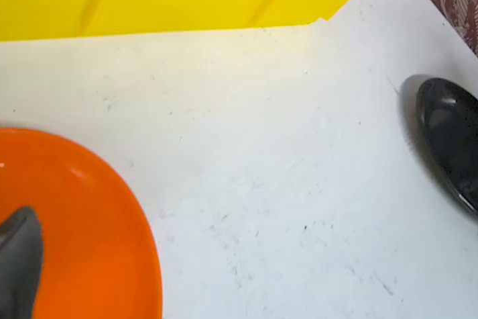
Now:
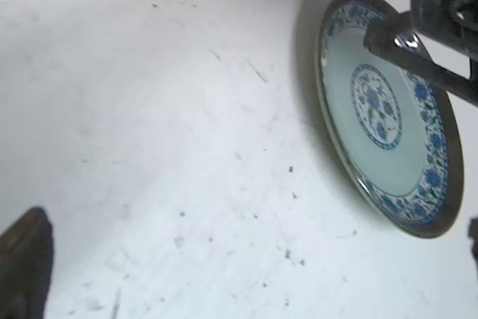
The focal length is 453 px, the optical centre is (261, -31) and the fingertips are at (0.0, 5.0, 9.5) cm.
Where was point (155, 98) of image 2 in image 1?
[311, 304]
